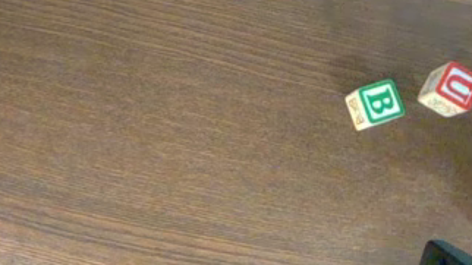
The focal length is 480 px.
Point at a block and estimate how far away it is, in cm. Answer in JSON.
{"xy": [452, 88], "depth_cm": 37.0}
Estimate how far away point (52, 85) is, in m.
0.405
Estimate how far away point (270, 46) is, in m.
0.412
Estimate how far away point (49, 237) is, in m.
0.378
